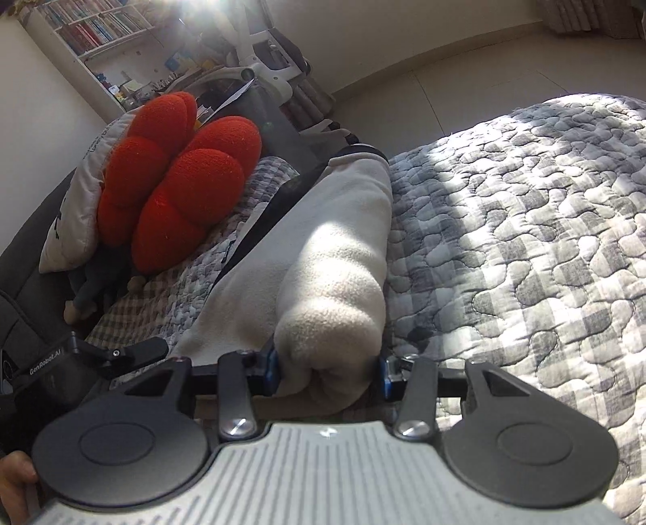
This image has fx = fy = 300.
Length of the straight line joining the spot at (80, 317) and the spot at (285, 329) (meters)? Reply in plain English. Taking depth into account, the spot at (80, 317) and the spot at (285, 329) are 0.722m apart.
depth of the spot at (433, 370)
(in meters) Reply in plain English. Measured from the camera, the spot at (433, 370) is 0.086m away.
Check whether the distance from the camera to the spot at (397, 227) is below 0.5m. Yep.
Of the spot at (355, 103) and the spot at (285, 329), is the latter farther from the camera? Nope.
